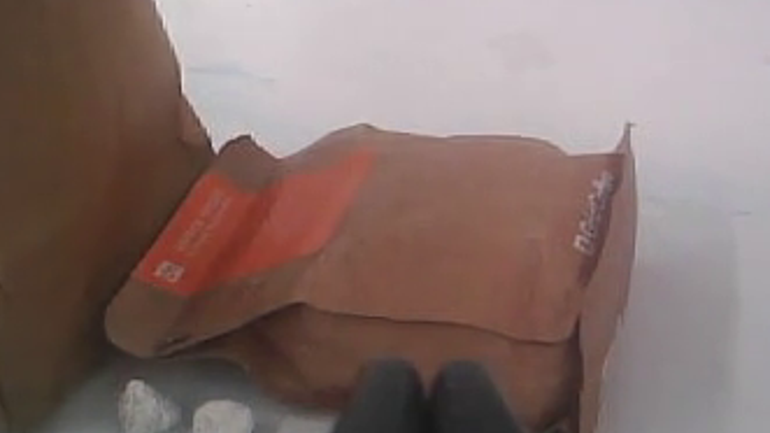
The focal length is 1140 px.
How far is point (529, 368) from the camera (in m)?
0.362
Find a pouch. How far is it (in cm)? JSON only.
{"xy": [387, 252], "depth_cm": 39.4}
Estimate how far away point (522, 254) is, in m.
0.381
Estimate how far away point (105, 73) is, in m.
0.398
